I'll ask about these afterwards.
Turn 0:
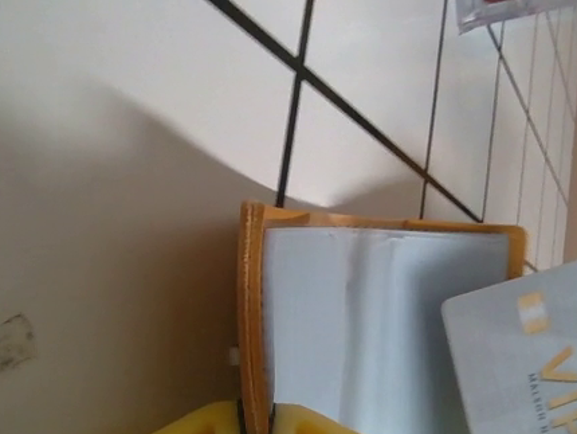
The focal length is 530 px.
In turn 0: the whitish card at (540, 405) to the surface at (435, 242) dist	5.5 centimeters.
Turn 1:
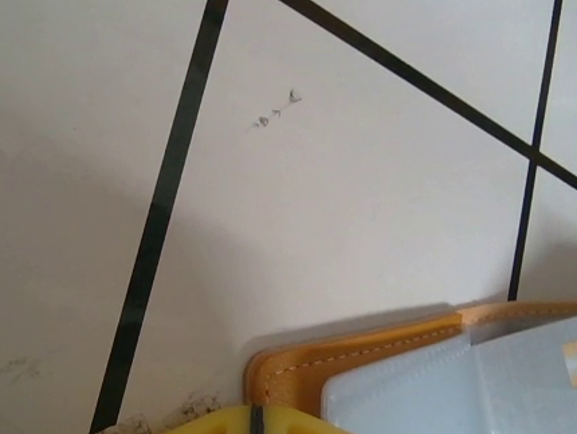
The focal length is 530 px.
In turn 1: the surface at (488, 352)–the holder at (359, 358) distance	3.7 centimeters.
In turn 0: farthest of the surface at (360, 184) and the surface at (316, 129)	The surface at (360, 184).
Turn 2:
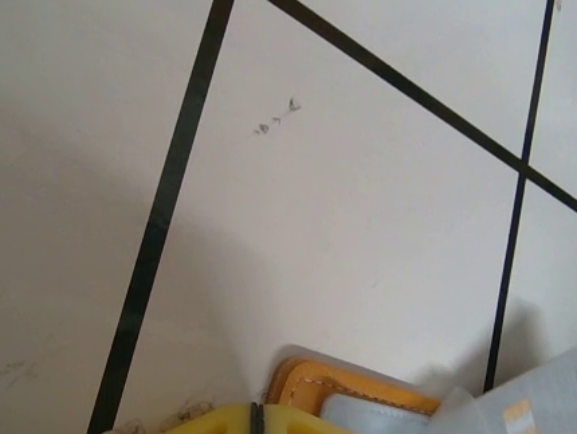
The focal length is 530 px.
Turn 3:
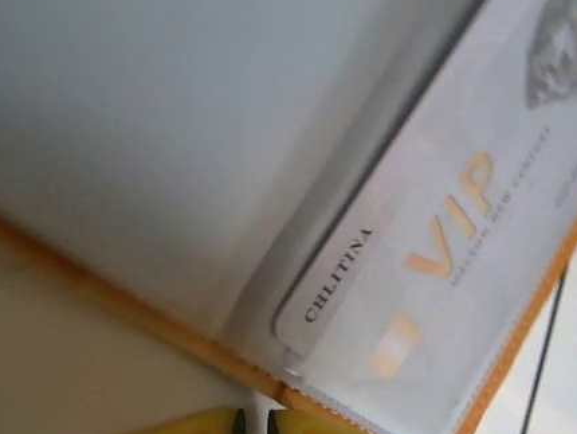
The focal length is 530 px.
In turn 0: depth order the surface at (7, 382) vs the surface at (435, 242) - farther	The surface at (435, 242).
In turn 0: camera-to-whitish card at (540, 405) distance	15.4 centimeters.
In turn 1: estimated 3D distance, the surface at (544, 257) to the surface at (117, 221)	12.1 centimeters.
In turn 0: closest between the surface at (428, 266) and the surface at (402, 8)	The surface at (428, 266).
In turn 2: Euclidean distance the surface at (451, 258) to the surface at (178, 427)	8.1 centimeters.
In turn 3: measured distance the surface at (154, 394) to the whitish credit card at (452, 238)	6.4 centimeters.
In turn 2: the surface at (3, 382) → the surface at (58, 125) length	3.8 centimeters.
